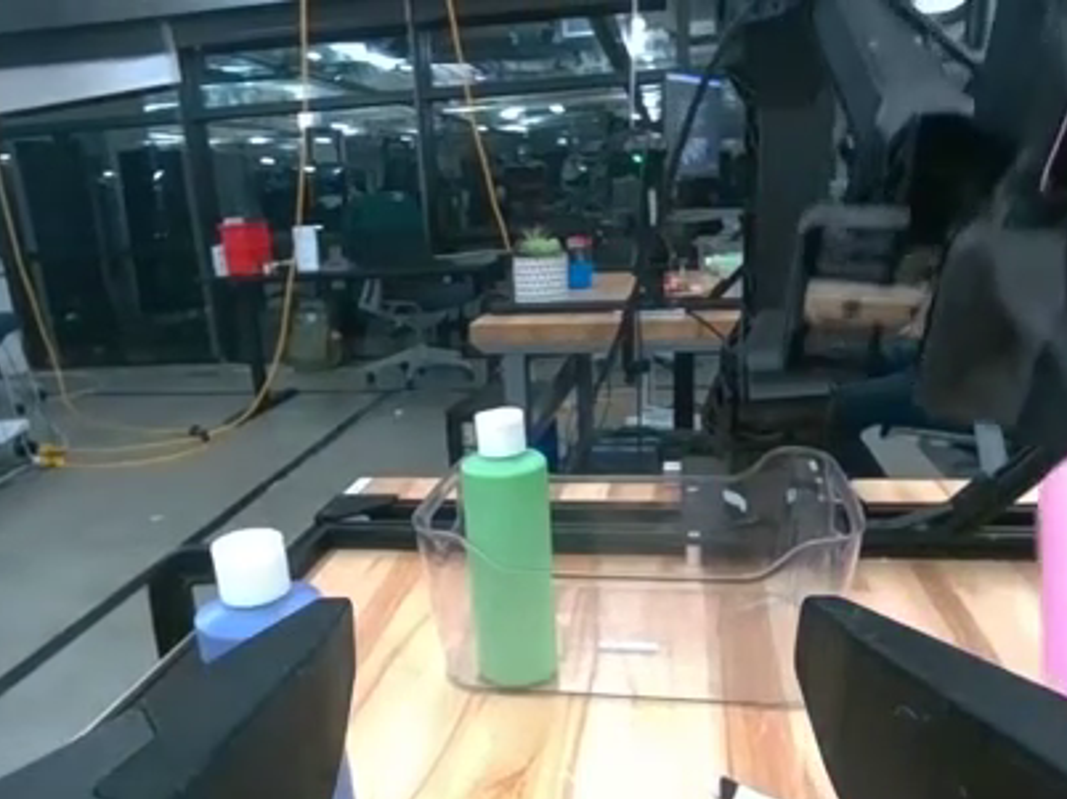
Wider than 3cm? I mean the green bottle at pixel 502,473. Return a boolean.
True
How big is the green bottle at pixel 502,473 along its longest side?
Maybe 16.5cm.
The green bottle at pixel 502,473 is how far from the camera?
Close to 46.6cm.
